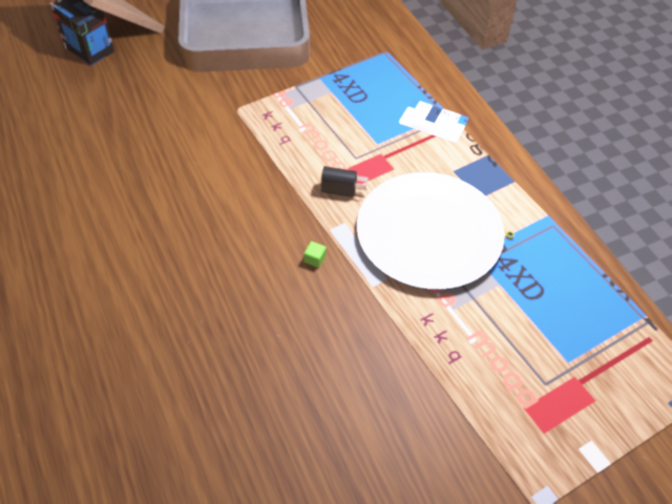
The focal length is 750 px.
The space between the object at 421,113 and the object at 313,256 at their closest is 255 mm.
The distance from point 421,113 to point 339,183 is 201 mm.
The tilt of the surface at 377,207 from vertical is 70 deg.
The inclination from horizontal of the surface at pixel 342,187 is 88 deg.
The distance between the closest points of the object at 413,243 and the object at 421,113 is 80 mm.
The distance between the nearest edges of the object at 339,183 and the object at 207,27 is 236 mm.
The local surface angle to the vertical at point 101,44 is 0 deg.
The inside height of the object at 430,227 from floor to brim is 11 mm.
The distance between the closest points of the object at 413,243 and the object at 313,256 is 43 mm.
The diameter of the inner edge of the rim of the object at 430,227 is 179 mm.
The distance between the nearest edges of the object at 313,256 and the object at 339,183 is 89 mm.
